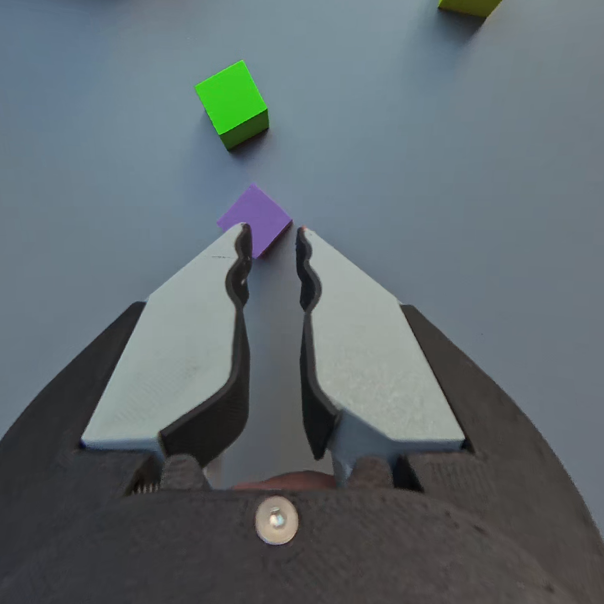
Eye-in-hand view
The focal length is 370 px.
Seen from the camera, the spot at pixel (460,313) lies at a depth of 19.8 cm.
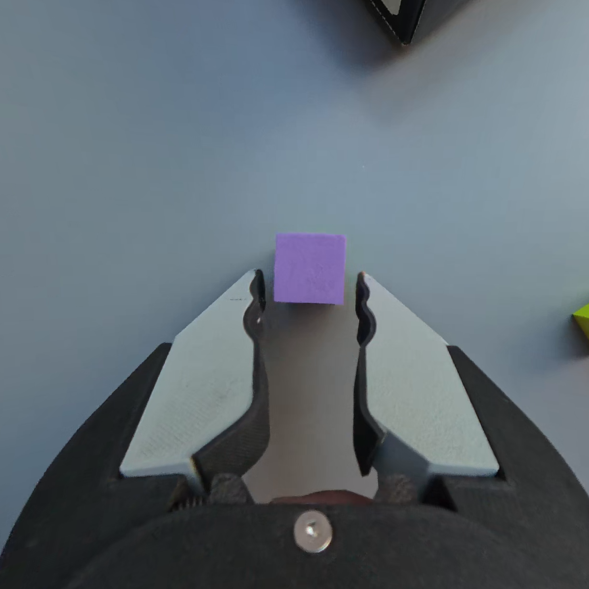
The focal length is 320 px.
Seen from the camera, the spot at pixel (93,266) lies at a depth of 17.9 cm.
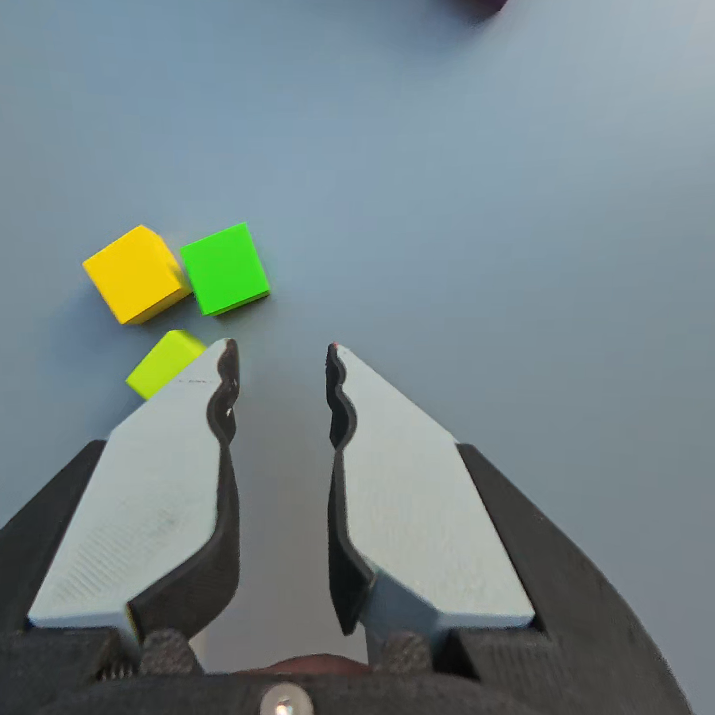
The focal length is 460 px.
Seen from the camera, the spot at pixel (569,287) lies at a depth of 20.3 cm.
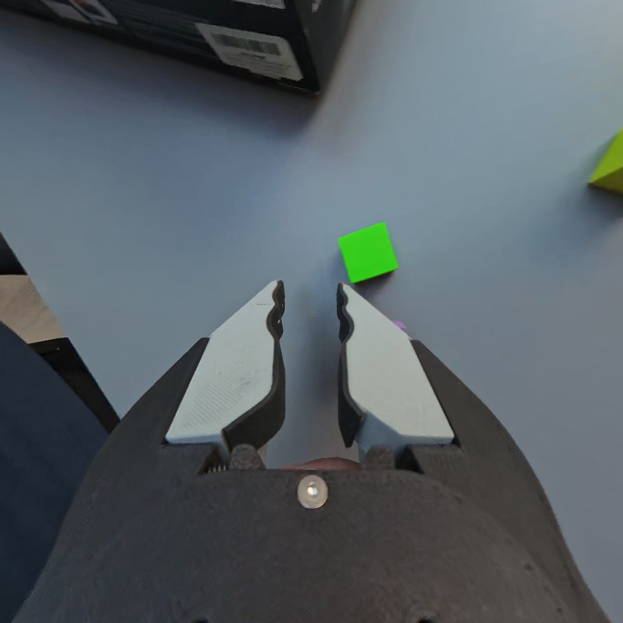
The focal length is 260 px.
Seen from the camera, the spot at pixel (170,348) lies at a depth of 20.0 cm.
